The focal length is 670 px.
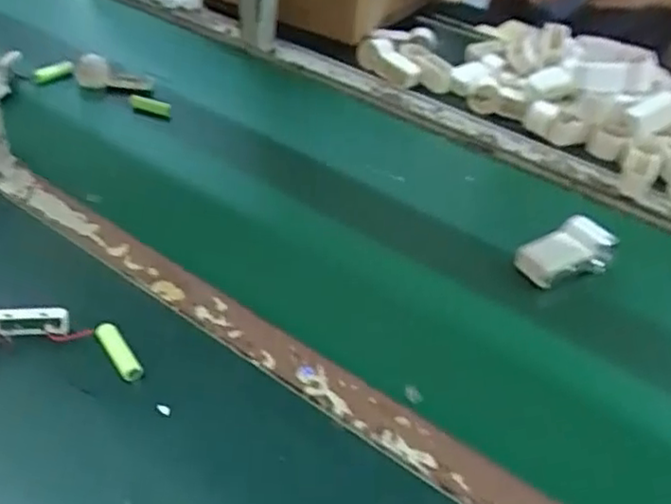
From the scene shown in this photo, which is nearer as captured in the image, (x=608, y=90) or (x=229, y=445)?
(x=229, y=445)

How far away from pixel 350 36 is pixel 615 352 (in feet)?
2.43

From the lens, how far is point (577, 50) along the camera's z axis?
0.85 meters

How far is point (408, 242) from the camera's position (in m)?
0.72

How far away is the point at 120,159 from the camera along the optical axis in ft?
2.61

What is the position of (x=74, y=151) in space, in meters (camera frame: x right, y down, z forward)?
(-0.338, -0.130, 0.846)

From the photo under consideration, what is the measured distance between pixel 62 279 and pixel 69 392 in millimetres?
133

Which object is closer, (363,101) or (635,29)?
(363,101)

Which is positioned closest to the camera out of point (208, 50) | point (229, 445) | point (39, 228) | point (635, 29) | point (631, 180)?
point (229, 445)

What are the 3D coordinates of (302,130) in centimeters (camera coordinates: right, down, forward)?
(-5.6, -20.2, 111.2)

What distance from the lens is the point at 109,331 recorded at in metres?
0.52

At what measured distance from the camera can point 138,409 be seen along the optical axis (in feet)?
1.61

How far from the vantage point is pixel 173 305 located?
57.8 centimetres

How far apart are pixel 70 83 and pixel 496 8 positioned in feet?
2.20

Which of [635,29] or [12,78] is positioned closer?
[12,78]

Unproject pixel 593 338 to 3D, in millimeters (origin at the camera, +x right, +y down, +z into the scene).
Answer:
(228, 77, 608)

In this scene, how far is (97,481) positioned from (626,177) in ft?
2.02

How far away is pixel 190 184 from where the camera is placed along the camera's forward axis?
764 mm

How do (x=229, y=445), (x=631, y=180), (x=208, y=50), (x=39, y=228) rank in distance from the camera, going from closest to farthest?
(x=229, y=445), (x=39, y=228), (x=631, y=180), (x=208, y=50)

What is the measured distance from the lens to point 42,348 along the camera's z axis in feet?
1.71

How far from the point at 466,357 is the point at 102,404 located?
1.133 ft

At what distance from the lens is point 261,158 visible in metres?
0.82

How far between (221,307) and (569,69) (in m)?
0.54
